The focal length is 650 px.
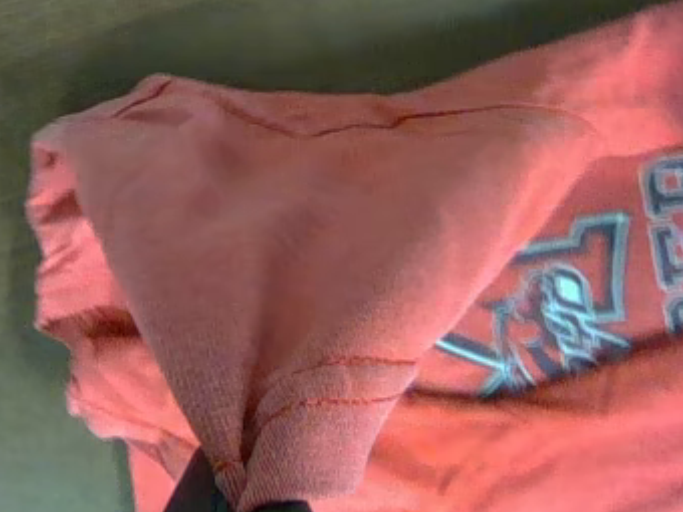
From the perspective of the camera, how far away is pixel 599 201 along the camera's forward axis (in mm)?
359

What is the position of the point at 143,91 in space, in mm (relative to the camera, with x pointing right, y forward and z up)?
(-94, 298, 78)

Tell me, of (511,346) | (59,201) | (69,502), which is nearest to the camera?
(59,201)

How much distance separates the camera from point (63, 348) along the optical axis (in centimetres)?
30.9

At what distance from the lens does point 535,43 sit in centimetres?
34.6

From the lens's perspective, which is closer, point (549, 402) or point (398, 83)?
point (398, 83)

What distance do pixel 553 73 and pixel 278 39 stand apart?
0.435 feet

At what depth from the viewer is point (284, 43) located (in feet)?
1.049

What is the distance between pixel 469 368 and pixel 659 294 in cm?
10.9

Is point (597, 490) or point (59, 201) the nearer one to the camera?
point (59, 201)

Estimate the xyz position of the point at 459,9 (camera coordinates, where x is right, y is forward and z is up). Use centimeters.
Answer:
(5.8, 33.6, 12.4)

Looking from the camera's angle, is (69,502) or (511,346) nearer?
(69,502)

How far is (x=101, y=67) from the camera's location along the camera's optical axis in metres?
0.303

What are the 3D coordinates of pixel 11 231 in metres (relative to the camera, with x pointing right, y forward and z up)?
(-0.162, 0.300, 0.012)

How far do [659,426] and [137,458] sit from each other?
274 mm

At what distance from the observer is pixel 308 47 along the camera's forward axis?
32.2 cm

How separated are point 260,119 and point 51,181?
10.1cm

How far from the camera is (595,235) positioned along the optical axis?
360 mm

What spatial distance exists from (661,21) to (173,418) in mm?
304

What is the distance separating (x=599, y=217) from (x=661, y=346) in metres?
0.077

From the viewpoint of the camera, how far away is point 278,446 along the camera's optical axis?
0.092 m

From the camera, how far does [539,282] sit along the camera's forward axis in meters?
0.356

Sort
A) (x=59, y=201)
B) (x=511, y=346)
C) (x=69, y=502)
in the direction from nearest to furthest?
(x=59, y=201)
(x=69, y=502)
(x=511, y=346)
